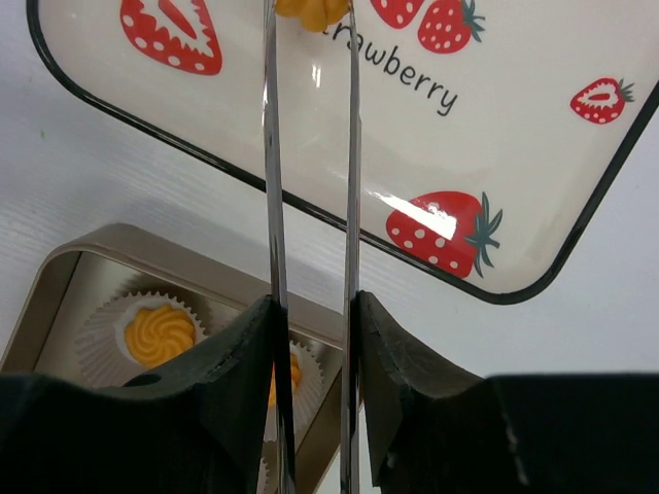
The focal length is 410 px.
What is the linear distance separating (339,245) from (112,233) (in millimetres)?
134

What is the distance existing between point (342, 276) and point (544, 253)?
14.8 cm

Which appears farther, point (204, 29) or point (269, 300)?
point (204, 29)

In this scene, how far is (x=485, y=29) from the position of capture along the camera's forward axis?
253 millimetres

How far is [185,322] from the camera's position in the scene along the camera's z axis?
25.5 centimetres

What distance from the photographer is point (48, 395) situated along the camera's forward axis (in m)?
0.03

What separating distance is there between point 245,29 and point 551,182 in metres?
0.22

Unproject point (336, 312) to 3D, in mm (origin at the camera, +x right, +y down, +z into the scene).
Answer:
(3, 42, 278)

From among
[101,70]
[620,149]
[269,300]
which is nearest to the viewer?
[269,300]

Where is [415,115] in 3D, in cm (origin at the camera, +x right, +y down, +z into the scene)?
(5.3, -8.5, 25.7)

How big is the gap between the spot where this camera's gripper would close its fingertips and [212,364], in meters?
0.07

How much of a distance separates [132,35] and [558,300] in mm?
335

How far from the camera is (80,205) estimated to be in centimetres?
23.8

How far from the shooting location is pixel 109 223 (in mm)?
243

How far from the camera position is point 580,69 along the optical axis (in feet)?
0.88

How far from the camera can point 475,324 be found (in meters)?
0.30

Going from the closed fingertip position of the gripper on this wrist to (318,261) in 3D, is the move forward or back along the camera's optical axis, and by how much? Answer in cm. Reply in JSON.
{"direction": "forward", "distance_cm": 12.2}

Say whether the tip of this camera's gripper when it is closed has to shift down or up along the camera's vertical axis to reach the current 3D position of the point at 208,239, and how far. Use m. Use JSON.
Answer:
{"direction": "up", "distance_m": 0.026}

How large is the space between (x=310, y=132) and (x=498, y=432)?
0.23m

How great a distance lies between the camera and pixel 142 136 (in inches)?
9.27

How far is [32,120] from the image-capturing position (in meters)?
0.22

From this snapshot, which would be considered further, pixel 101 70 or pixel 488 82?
pixel 488 82

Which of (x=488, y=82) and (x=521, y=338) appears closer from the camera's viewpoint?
(x=488, y=82)

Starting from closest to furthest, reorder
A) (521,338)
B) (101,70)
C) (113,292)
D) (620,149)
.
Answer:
1. (101,70)
2. (113,292)
3. (620,149)
4. (521,338)

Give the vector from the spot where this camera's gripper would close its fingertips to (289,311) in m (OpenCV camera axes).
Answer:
(-0.019, 0.017, 0.089)

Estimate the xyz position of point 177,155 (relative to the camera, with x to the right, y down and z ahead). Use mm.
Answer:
(-91, -56, 241)

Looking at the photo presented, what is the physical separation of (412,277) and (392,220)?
0.04 metres
